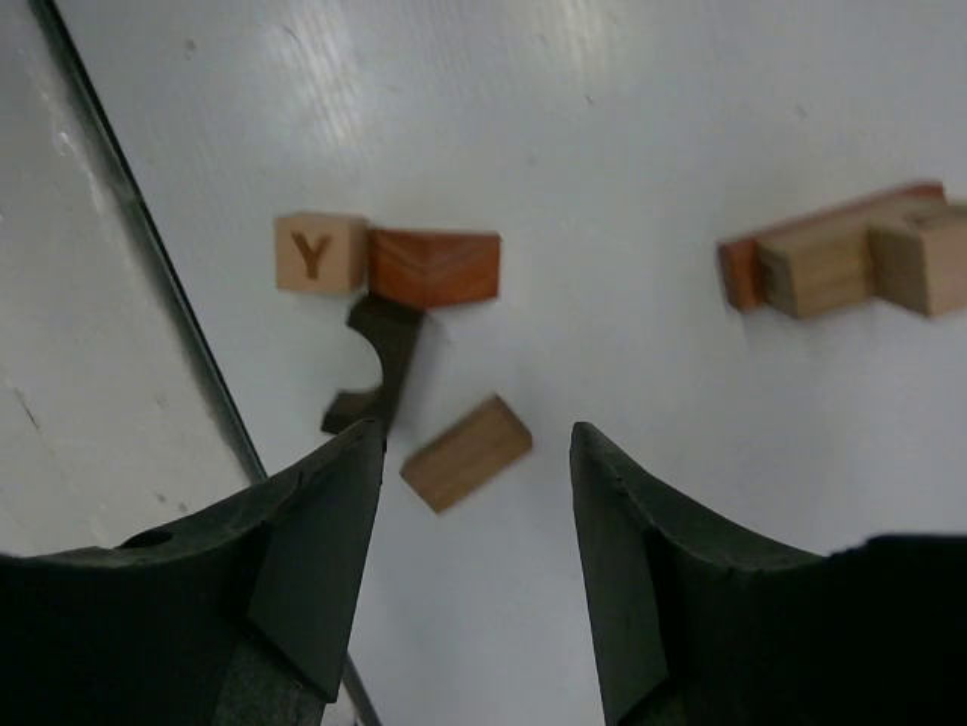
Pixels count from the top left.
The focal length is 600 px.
Operator: If a loop walks image rows from top to bottom, which of the tan bar or the tower does it hit first?
Robot: the tower
Operator: Camera's-eye view: which sideways move, left or right, would risk hitting the tower?
Robot: right
Operator: Of the two sideways gaps around the tower, is the gap to the left border the larger one?
Robot: yes
